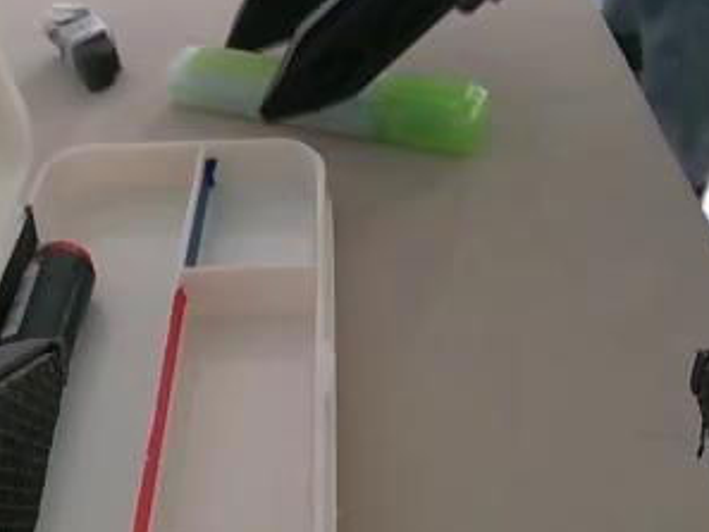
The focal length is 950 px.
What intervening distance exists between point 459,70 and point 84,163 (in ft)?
0.473

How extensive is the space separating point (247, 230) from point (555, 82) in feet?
0.450

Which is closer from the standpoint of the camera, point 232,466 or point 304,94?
point 232,466

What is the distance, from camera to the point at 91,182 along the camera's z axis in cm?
30.0

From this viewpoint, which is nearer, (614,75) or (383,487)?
(383,487)

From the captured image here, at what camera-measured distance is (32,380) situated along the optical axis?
3.52 inches

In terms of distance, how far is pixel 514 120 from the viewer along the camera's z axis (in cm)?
33.2

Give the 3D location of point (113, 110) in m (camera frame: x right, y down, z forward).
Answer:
(-0.087, -0.056, 0.341)

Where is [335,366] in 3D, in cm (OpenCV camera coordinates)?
(-0.5, 2.6, 24.0)

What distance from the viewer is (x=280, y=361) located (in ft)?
0.799

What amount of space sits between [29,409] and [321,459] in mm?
116

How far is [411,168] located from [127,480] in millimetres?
145

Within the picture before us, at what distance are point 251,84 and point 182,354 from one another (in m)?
0.119

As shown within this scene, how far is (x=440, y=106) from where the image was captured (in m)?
0.316

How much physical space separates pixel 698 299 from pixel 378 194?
0.327 ft

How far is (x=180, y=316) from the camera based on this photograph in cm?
25.1

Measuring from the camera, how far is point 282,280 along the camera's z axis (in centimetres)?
25.5

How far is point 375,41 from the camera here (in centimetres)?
28.6

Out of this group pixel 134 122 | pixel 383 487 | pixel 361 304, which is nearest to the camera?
pixel 383 487

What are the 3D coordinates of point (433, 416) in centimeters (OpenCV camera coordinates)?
(1.9, 3.7, 22.9)

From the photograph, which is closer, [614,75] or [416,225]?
[416,225]

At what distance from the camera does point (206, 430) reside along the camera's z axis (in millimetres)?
227

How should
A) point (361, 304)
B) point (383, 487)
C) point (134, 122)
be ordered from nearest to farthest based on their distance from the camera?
point (383, 487)
point (361, 304)
point (134, 122)
